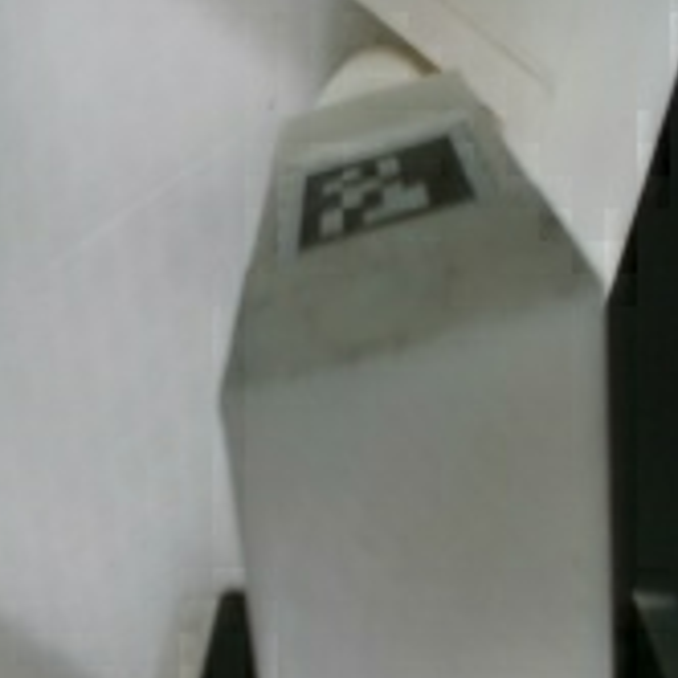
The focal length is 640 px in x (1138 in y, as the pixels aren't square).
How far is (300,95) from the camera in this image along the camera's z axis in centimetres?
15.1

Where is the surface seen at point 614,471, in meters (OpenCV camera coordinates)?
(0.069, 0.019, 0.159)

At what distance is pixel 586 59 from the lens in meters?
0.12

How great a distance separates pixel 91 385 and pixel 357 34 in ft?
0.28

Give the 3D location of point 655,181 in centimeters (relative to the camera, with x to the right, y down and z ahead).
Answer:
(7.4, -2.1, 14.7)

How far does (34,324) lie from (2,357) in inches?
0.41

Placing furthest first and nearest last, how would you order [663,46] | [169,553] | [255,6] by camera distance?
[169,553] → [255,6] → [663,46]

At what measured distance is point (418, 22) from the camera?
4.74 inches

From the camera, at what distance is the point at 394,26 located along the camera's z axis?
4.76 inches

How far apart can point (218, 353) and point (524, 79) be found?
85 millimetres

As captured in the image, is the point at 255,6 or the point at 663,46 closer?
the point at 663,46

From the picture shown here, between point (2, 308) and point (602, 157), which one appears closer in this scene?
point (602, 157)

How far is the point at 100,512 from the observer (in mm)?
175

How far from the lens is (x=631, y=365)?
6.09 inches

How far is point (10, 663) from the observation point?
0.611ft

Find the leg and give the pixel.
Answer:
(418, 463)

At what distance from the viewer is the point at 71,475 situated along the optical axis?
0.17m
